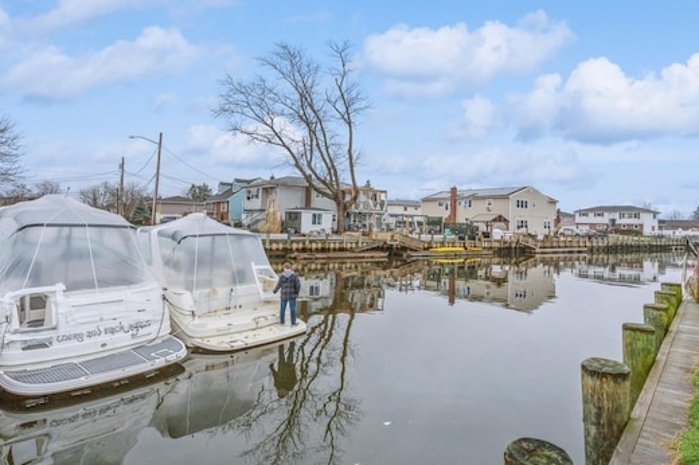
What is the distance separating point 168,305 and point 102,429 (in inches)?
161

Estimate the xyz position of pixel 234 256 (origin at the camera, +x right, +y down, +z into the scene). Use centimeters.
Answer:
(-276, 57, 1120)

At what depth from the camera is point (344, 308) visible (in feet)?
47.6

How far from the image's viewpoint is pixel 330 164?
1506 inches

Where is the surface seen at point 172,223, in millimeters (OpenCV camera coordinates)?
(-4366, -209, 11618)

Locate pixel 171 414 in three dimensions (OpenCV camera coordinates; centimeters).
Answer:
(-253, 260, 662)

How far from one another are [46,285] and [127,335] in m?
1.49

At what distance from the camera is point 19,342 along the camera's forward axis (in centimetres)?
708

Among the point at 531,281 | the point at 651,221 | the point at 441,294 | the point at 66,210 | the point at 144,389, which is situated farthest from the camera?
the point at 651,221

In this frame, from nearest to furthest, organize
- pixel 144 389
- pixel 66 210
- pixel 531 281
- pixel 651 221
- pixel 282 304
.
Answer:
1. pixel 144 389
2. pixel 66 210
3. pixel 282 304
4. pixel 531 281
5. pixel 651 221

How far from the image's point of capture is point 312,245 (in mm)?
32239

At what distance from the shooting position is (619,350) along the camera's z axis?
976cm

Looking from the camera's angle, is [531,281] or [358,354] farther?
[531,281]

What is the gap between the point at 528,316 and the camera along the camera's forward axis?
13.6 metres

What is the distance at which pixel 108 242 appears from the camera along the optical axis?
350 inches

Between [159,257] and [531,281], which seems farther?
[531,281]

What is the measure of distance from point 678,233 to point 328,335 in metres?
86.5

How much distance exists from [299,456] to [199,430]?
1559mm

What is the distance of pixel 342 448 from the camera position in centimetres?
562

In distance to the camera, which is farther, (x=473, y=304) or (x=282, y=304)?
(x=473, y=304)

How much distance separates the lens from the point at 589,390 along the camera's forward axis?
12.8 feet

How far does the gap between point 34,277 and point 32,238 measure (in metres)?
0.74

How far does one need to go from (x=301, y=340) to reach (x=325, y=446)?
15.6ft
